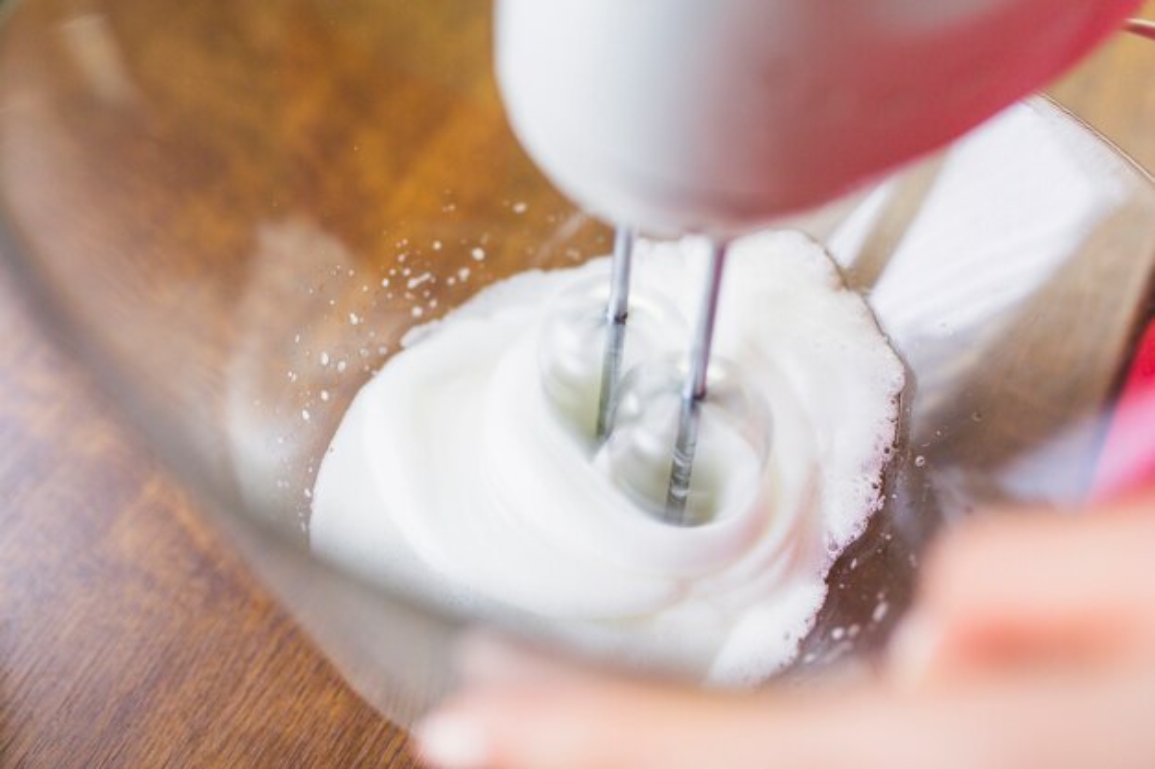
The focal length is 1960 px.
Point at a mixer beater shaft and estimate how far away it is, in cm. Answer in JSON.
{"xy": [694, 390], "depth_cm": 75.4}
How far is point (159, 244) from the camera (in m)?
0.747
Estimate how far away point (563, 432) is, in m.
0.796
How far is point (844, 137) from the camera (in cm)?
53.7
